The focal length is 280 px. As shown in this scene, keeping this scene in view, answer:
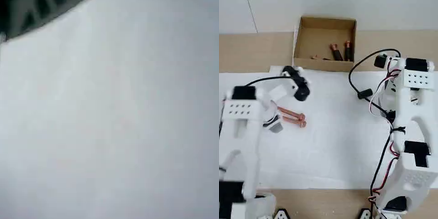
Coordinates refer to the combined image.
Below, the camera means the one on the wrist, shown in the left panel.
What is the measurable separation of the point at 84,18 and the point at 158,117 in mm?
81

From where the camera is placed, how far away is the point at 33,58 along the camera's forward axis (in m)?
0.167

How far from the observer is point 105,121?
0.192 metres

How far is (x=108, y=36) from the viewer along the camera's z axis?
6.45 inches

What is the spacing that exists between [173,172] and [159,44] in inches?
3.93

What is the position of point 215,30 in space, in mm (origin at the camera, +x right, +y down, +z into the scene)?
(59, -44, 167)

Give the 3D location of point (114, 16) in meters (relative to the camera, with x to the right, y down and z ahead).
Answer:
(0.003, -0.052, 0.159)

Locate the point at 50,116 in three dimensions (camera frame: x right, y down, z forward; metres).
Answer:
(-0.041, 0.005, 0.187)

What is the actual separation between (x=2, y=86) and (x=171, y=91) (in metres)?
0.109

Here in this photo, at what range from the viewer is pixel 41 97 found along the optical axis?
18.0 cm

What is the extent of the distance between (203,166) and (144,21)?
0.383 ft

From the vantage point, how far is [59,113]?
18.6 cm

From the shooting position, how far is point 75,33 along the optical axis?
0.162 meters

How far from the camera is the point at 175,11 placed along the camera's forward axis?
160 millimetres

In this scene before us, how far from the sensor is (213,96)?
18.7 centimetres

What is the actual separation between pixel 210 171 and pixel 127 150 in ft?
0.210

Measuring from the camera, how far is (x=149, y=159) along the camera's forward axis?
0.209 metres

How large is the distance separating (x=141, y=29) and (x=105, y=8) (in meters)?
0.024
